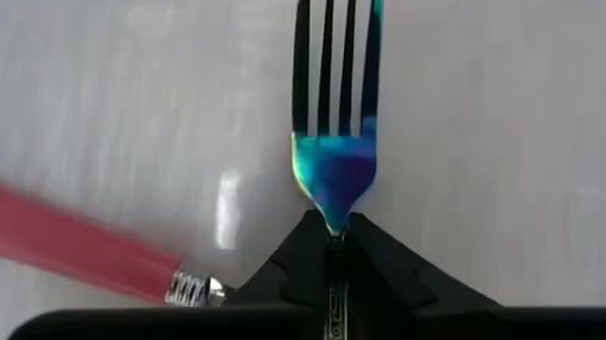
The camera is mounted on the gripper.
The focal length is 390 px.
Give me the range from the camera to the red-handled fork at 37,231. A rough figure will do. Answer in a sentence.
It's roughly 4 in from the lens.
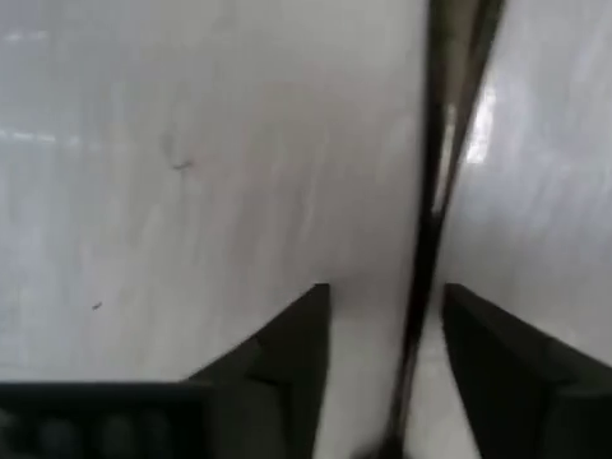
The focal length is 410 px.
Give me the range from the camera to the spot at pixel 321,27. A rough figure will do. Answer in a sentence.
It's roughly 3 in from the lens.
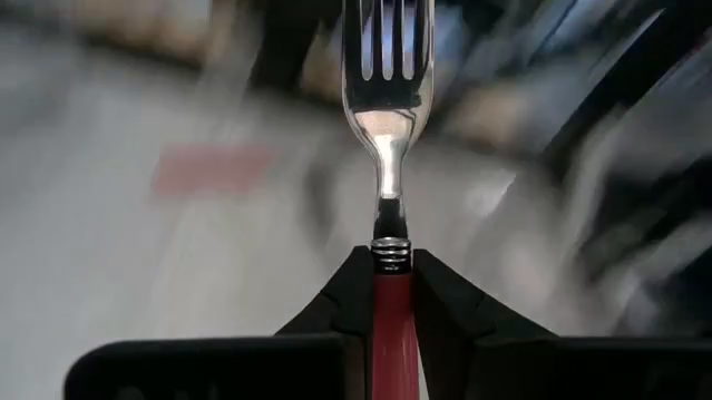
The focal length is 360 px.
Give me the range from the camera to the spot at pixel 378,370. A rough figure will do. Answer in a sentence.
It's roughly 4 in from the lens.
